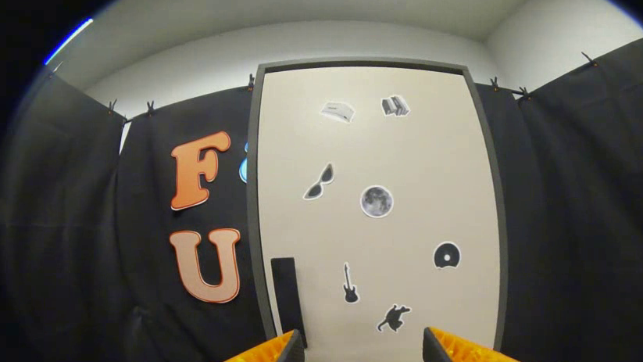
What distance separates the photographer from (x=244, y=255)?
848mm

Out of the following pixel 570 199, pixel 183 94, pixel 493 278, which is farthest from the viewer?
pixel 183 94

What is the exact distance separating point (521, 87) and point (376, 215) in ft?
4.271

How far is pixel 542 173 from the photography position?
80.1cm

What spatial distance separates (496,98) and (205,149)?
138.9 centimetres

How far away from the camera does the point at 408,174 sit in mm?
339

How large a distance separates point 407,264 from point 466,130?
0.255 meters

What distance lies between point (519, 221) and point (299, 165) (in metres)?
0.994

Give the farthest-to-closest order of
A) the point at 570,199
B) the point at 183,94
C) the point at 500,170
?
the point at 183,94, the point at 500,170, the point at 570,199

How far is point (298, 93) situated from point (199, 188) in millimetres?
762

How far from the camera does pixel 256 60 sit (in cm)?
128.5

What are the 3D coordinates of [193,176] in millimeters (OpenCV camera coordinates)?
(-540, -45, 989)

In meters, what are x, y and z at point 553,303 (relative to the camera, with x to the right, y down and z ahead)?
(0.949, 0.535, 0.604)

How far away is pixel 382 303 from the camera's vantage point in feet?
0.981

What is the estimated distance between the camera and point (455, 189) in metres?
0.331

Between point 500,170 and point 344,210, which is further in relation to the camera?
point 500,170

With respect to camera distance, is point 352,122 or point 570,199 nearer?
point 352,122

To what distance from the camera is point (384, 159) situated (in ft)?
1.134

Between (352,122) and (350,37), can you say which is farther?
(350,37)

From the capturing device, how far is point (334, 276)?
0.312m

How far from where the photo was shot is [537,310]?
26.53 inches

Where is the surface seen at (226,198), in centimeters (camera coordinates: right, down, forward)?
(-36.4, 6.2, 94.0)

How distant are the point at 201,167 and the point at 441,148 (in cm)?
93.8
